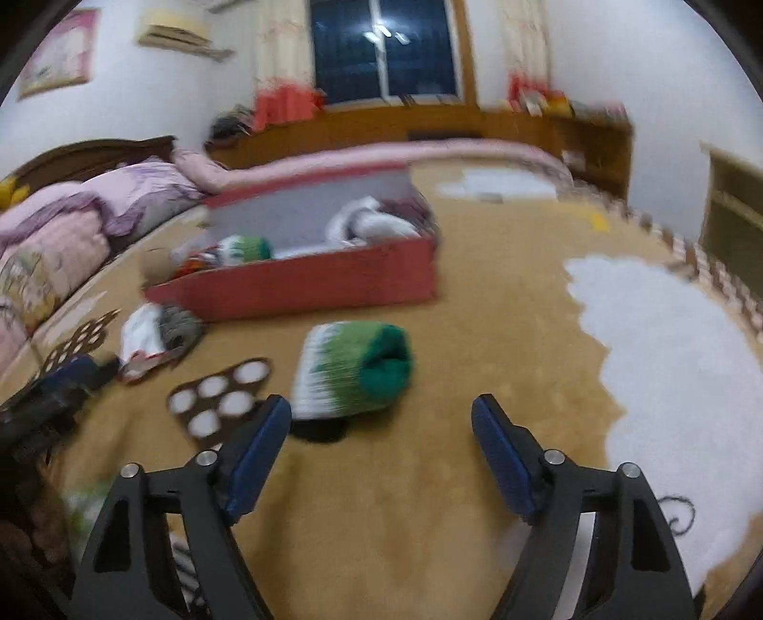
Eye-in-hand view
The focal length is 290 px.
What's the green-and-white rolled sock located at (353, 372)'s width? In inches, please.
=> 2.3 in
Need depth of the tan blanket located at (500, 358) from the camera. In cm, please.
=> 14.7 cm
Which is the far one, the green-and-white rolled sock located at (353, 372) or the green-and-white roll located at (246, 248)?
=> the green-and-white roll
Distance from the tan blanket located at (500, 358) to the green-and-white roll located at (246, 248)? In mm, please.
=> 242 mm
